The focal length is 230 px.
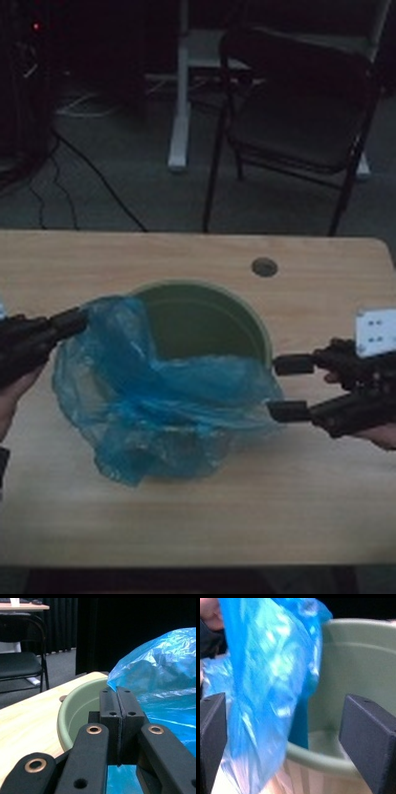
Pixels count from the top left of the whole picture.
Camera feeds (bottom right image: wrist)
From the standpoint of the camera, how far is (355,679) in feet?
1.12

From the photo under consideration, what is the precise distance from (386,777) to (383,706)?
0.26 metres

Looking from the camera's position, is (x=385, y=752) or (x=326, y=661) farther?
(x=326, y=661)

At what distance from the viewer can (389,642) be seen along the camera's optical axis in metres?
0.30

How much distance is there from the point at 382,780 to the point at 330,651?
10.55 inches

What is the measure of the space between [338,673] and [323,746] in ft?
0.43

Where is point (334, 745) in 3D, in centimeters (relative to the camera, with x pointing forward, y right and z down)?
(39.7, 6.0, 8.3)

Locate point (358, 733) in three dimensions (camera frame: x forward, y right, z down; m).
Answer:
(0.097, 0.024, 0.015)

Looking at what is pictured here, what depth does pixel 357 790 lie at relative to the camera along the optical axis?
0.642 ft

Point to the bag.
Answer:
(265, 680)

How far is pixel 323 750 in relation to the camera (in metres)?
0.39

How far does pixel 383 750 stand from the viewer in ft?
0.27

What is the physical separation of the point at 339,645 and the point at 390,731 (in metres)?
0.26

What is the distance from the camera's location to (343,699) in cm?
37.0

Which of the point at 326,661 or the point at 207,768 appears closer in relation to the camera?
the point at 207,768

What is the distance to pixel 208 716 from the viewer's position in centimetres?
7.7

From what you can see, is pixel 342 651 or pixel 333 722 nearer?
pixel 342 651

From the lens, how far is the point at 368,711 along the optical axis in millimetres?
91
